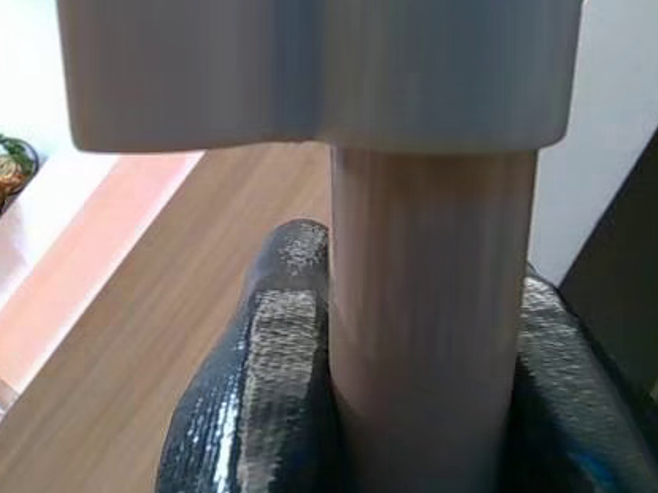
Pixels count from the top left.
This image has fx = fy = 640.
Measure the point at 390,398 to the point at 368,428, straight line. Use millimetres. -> ~4 millimeters
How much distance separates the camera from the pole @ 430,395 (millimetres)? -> ~59 millimeters
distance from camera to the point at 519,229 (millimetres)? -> ~58 millimeters
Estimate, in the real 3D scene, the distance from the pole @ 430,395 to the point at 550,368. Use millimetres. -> ~12 millimeters
